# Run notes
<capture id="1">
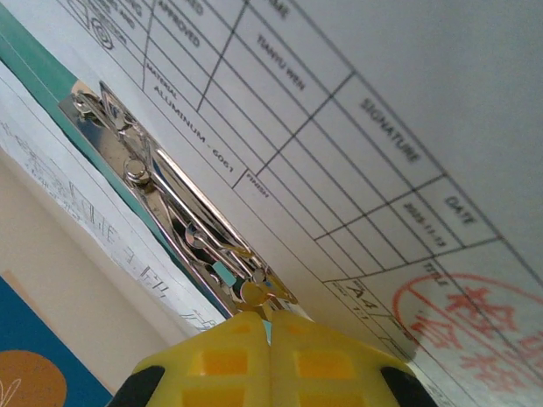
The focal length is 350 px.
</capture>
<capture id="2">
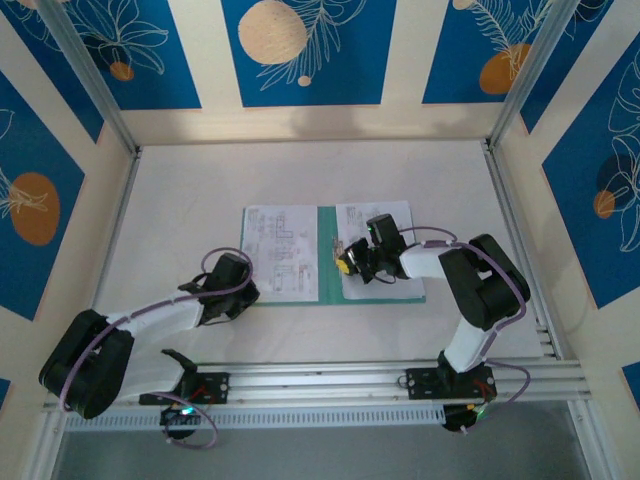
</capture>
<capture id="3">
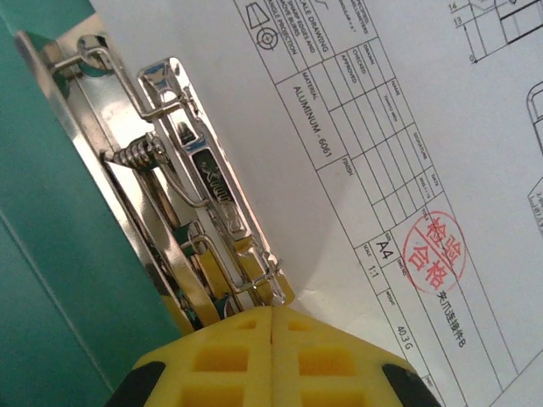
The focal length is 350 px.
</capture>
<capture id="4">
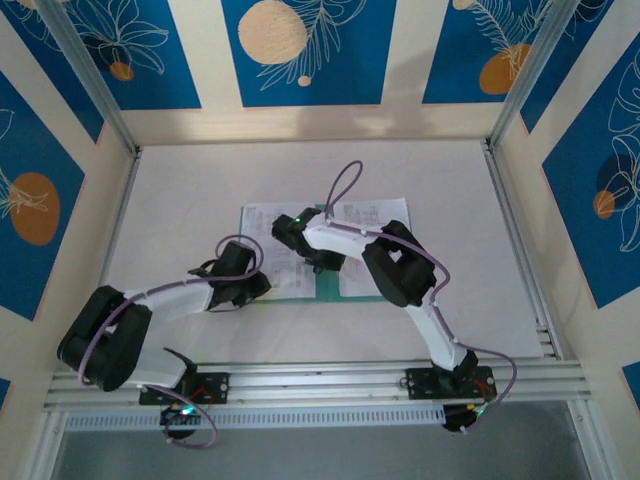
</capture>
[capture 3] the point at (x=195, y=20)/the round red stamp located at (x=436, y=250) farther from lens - the round red stamp located at (x=436, y=250)
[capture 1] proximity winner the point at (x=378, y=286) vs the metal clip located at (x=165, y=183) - the point at (x=378, y=286)
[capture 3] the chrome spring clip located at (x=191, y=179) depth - 3 inches
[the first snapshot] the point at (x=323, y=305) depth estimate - 3 inches
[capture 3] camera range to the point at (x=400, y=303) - 4 inches
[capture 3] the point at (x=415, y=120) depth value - 4 inches
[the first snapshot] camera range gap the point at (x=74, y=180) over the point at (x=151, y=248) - 1 inch
